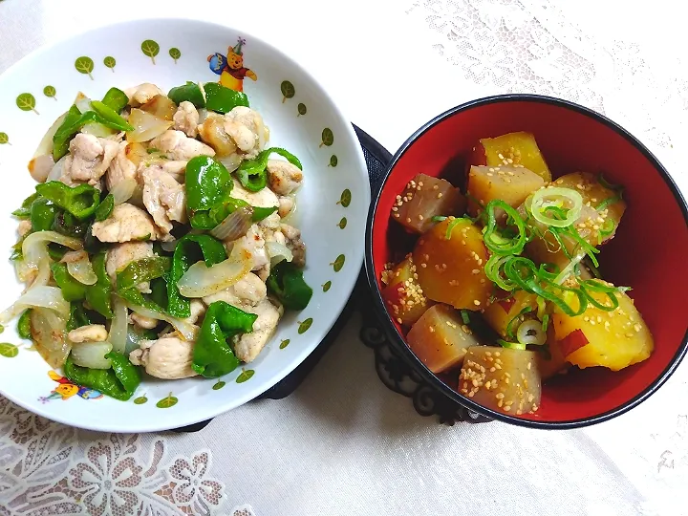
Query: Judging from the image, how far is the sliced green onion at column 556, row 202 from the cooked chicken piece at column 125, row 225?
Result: About 223 mm, straight-line.
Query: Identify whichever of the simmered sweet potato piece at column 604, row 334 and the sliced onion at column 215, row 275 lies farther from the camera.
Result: the sliced onion
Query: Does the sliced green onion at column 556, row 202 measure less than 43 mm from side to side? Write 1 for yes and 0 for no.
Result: 1
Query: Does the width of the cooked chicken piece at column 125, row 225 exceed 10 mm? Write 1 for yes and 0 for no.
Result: 1
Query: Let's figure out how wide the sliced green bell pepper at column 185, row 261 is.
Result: About 23 mm across.
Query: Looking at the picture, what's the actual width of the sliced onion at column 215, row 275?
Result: 18 mm, roughly.
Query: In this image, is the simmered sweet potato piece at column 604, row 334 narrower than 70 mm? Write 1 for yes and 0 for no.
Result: 1
